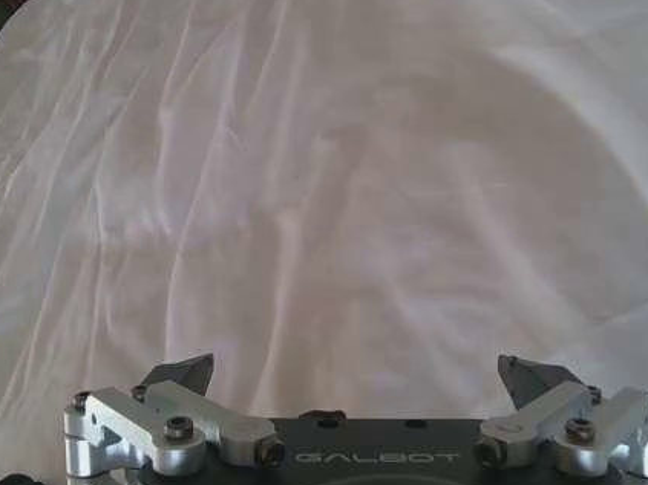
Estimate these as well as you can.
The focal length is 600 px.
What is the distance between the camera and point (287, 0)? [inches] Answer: About 21.1 inches.
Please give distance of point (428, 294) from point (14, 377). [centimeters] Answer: About 40.8 centimeters.
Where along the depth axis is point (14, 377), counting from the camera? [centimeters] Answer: About 52.7 centimeters.
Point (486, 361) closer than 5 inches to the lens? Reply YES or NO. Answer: NO.
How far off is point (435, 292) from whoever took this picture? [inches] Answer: About 11.5 inches.
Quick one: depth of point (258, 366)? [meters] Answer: About 0.339 meters.
